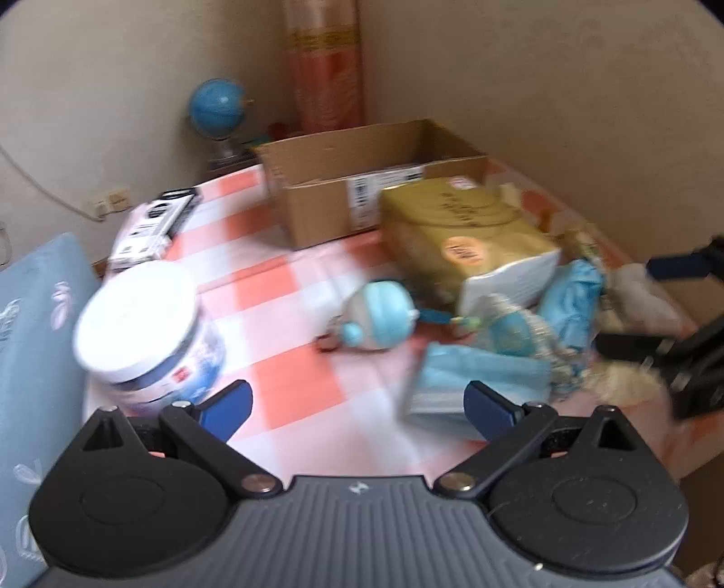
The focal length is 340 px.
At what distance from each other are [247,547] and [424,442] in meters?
0.165

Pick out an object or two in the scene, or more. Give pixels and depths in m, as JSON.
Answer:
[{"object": "flat blue mask", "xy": [454, 371], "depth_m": 0.199}, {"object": "white tub", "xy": [145, 326], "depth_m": 0.178}, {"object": "open cardboard box", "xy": [362, 190], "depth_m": 0.297}, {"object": "black-and-white carton", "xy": [154, 226], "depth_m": 0.350}, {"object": "gold tissue pack", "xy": [457, 235], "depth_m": 0.229}, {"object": "round light-blue plush", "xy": [380, 315], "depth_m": 0.213}]

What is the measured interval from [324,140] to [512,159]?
28.6cm

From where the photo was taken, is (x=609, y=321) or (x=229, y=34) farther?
(x=229, y=34)

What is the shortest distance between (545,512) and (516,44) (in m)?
0.528

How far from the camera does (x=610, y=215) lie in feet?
1.042

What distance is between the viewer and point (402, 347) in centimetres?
24.0

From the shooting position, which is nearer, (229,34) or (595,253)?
(595,253)

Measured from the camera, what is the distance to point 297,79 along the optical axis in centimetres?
80.9

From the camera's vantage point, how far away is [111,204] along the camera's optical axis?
1.025 meters

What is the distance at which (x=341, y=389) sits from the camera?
220 millimetres

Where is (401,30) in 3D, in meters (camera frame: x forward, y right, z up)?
(0.537, 0.092, 0.585)

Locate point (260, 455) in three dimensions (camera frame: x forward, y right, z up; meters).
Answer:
(0.190, -0.061, -0.094)

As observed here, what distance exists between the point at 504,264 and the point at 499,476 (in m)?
0.173

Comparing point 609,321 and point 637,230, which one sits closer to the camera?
point 609,321

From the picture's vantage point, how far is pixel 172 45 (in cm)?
75.4

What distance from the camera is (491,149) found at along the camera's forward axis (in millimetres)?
478

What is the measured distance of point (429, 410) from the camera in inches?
7.33
